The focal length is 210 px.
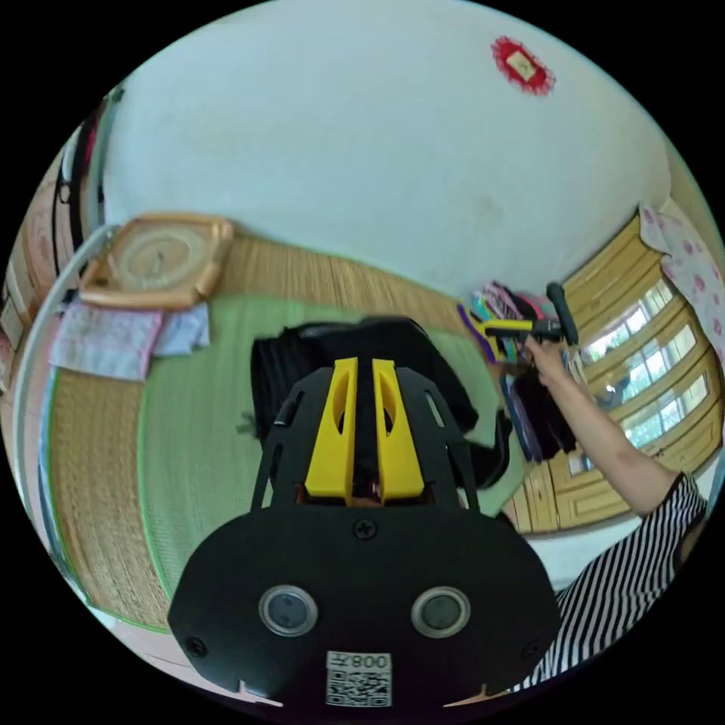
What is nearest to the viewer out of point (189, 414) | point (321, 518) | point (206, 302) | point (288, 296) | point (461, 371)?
point (321, 518)

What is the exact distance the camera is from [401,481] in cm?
6.4

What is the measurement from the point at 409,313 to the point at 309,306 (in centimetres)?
41.3

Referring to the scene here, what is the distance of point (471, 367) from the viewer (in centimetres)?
87.4

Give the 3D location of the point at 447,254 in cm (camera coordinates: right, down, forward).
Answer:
(37.3, -52.9, 84.7)

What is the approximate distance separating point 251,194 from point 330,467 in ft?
2.43

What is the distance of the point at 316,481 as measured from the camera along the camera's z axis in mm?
64

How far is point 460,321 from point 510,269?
500 mm

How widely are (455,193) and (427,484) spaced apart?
905mm

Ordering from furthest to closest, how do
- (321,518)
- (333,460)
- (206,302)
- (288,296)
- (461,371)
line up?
(461,371)
(288,296)
(206,302)
(333,460)
(321,518)

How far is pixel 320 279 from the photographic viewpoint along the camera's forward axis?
2.076 ft

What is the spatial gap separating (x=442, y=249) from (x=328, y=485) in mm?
1009

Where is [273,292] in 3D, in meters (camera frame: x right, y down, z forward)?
(-0.248, -0.206, 0.514)

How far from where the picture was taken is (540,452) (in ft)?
2.46

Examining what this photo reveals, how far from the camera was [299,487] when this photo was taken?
6.2cm

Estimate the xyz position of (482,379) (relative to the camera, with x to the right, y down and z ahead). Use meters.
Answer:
(0.531, 0.042, 0.880)

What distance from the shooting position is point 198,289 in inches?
13.60

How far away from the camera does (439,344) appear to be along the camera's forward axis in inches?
32.18

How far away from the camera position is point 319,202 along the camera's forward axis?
538 mm

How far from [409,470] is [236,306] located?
0.53m

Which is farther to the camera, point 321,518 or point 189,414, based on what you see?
point 189,414

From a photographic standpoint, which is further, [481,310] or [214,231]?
[481,310]
